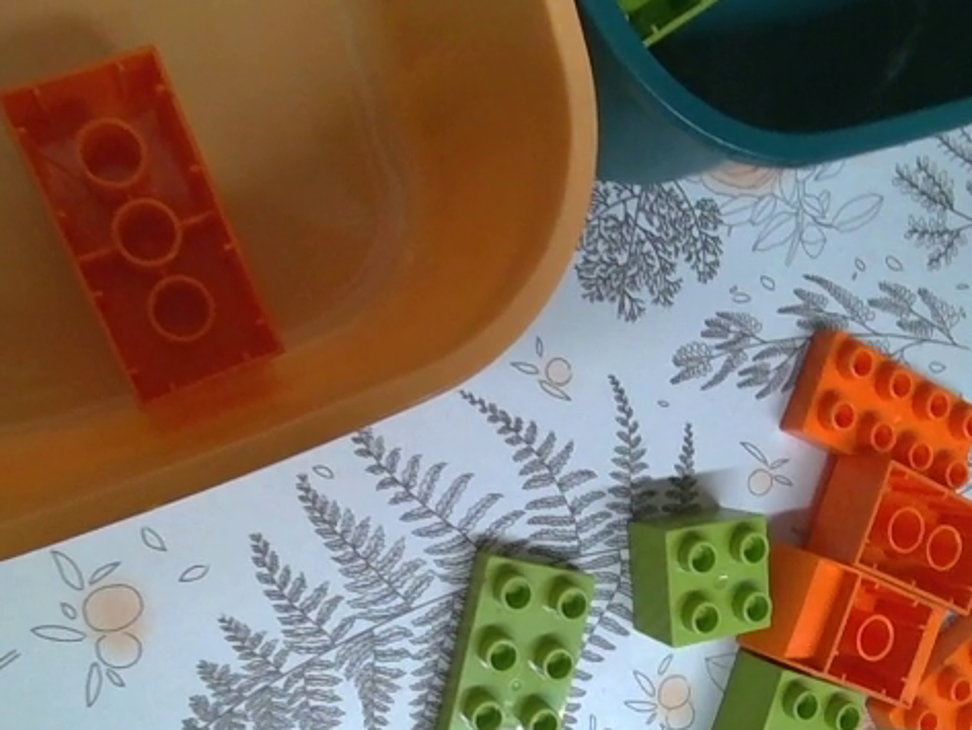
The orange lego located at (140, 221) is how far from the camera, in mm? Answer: 158 millimetres.
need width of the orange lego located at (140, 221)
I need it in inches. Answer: 1.2 inches wide.
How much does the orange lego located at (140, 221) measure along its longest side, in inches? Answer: Somewhere around 2.4 inches.
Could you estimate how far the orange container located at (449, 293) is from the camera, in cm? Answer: 16.7 centimetres.
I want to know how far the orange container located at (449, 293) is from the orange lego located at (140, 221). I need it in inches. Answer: Estimated: 2.5 inches.
